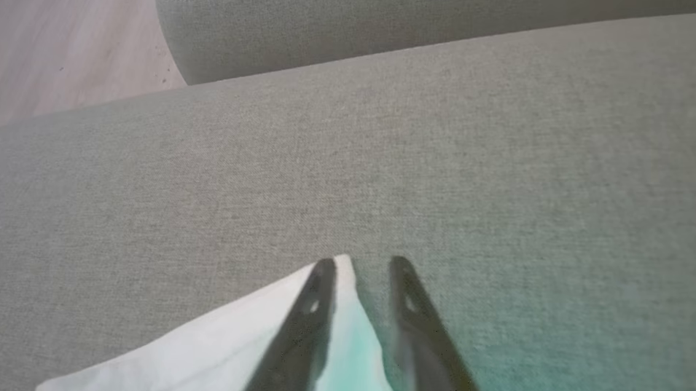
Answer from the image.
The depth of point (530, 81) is 6.5 inches.
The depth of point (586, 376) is 3.9 inches.
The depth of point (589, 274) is 4.4 inches.
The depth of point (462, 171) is 5.8 inches.
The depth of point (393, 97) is 7.1 inches.
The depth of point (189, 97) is 9.2 inches.
